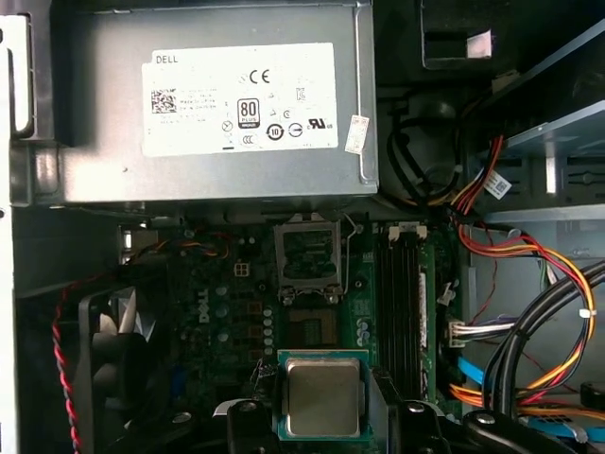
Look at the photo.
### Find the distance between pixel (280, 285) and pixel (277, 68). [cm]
Just about 18 cm.

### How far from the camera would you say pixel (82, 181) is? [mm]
Pixel (82, 181) sits about 151 mm away.

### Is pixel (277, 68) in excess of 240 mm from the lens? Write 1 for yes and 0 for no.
0

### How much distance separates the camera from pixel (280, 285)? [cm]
About 29 cm from the camera.

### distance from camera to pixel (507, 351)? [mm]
Looks like 235 mm.

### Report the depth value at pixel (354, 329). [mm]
Maybe 295 mm.

